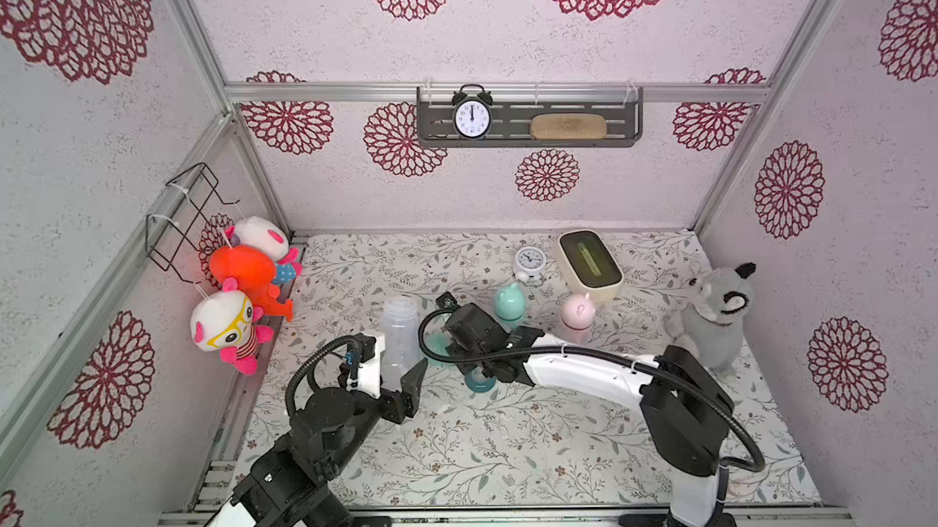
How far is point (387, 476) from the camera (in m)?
0.829
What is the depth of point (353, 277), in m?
1.140
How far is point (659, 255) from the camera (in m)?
1.190
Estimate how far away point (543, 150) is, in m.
1.097
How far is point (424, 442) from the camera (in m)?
0.868
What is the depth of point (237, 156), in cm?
103.9
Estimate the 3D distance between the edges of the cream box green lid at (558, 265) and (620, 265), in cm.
15.2
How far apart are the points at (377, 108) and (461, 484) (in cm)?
82.0
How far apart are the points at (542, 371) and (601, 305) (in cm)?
52.8
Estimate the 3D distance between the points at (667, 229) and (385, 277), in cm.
80.9
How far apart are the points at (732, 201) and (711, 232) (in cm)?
12.3
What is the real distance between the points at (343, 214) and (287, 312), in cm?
34.7
